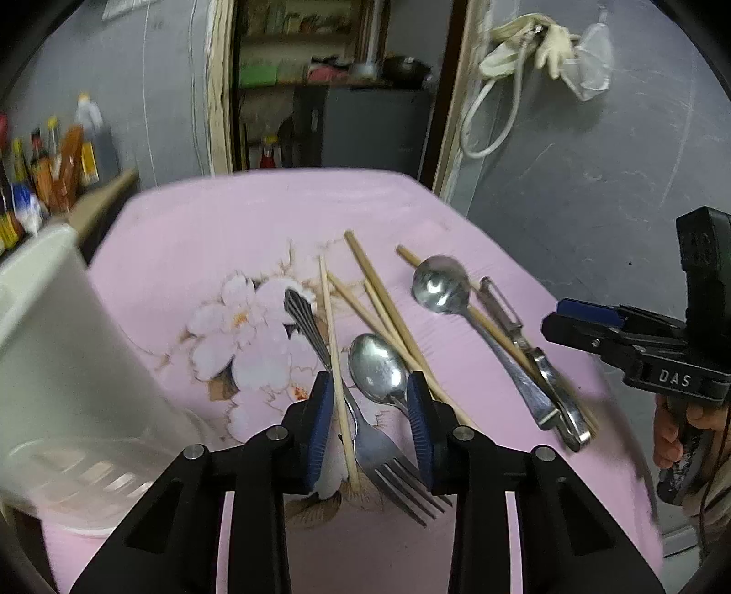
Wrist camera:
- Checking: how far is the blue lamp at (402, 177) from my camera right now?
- I can't tell, because I don't see any blue lamp.
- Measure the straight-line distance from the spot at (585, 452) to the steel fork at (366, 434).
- It's about 15.7 cm.
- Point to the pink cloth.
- (219, 238)
